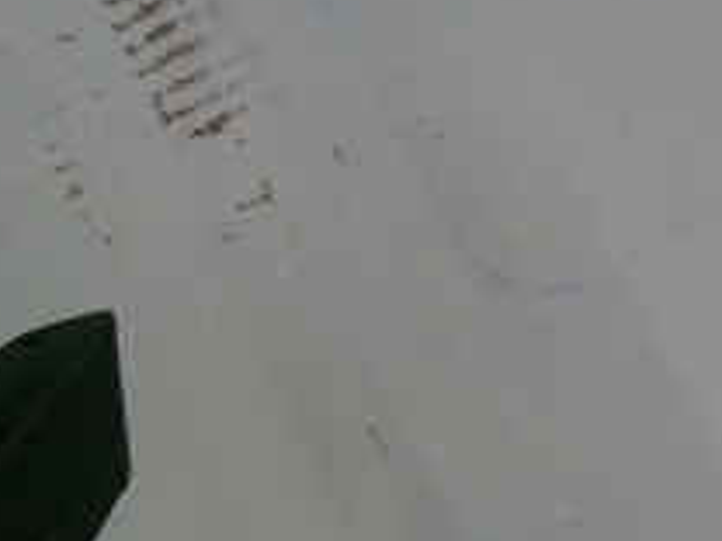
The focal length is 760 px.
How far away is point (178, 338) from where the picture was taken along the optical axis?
0.259 metres

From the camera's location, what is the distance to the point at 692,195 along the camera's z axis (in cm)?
28.8

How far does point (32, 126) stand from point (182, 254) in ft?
0.244

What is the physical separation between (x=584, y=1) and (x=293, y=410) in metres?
0.203

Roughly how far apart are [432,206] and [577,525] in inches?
4.83

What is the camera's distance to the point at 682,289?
0.276 m

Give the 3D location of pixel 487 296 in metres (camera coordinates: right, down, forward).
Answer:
(0.045, 0.010, 0.270)

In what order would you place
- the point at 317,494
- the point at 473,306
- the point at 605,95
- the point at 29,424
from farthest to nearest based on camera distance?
1. the point at 605,95
2. the point at 473,306
3. the point at 317,494
4. the point at 29,424

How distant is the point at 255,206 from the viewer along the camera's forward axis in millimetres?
275

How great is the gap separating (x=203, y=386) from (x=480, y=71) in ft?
0.525

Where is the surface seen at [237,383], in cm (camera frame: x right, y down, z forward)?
(-4.2, 3.8, 25.6)

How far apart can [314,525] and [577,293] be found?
12.4 centimetres

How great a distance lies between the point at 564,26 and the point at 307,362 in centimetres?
17.1

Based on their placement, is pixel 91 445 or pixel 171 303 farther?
pixel 171 303

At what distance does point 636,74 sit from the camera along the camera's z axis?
0.991 ft

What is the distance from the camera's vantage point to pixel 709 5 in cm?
31.5

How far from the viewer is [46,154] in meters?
0.276

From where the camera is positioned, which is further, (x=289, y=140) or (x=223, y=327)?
(x=289, y=140)

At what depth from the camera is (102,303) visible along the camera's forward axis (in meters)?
0.261

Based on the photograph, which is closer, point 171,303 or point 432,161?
point 171,303

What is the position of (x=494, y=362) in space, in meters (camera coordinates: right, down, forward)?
(0.047, 0.032, 0.263)

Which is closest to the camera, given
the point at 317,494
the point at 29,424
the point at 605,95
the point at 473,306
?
the point at 29,424

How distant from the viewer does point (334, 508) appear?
24.5 cm
